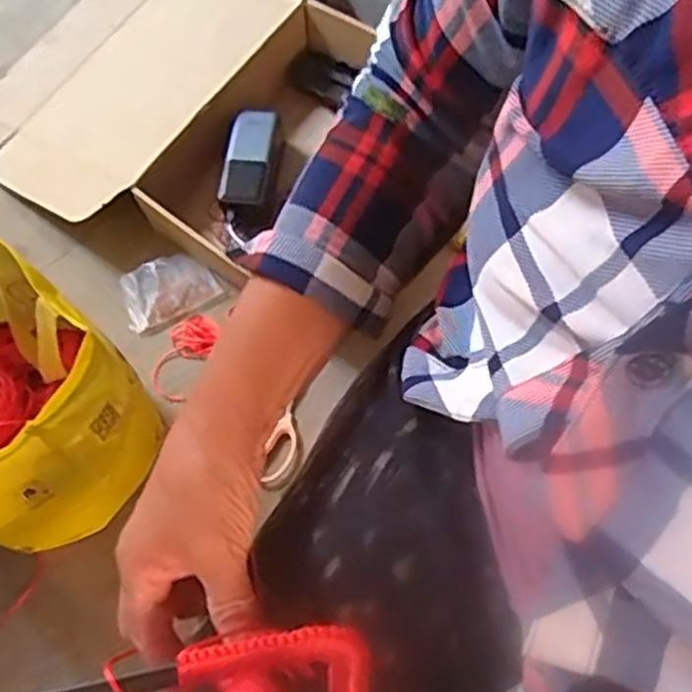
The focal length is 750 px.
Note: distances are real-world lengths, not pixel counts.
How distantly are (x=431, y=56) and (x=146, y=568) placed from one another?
286mm

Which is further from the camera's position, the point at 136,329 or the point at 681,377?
the point at 136,329

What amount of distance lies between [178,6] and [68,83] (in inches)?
6.88

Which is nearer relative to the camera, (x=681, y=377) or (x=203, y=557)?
(x=681, y=377)

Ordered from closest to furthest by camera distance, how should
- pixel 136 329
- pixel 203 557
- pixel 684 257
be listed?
pixel 684 257
pixel 203 557
pixel 136 329

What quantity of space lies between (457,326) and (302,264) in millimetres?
87

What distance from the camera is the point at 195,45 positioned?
0.982 meters

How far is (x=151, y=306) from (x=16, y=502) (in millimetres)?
300

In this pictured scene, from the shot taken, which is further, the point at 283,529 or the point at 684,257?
the point at 283,529

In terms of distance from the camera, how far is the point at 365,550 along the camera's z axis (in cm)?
38.0

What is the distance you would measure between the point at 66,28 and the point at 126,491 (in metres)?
0.654

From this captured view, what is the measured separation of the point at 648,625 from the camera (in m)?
0.292

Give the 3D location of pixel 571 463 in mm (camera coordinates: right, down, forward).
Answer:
(81, 44, 269)

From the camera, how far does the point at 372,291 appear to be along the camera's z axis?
1.369ft

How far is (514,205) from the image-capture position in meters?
0.304

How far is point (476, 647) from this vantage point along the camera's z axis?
0.379 m

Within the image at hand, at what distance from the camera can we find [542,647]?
0.302 metres

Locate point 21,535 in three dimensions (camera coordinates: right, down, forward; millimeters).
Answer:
(-307, 182, 684)

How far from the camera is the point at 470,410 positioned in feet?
1.132

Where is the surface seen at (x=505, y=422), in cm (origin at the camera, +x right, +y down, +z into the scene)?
(6.4, 3.2, 30.0)

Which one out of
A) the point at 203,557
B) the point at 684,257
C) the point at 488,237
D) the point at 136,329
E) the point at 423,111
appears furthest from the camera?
the point at 136,329

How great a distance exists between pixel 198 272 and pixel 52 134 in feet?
0.964

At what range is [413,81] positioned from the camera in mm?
393
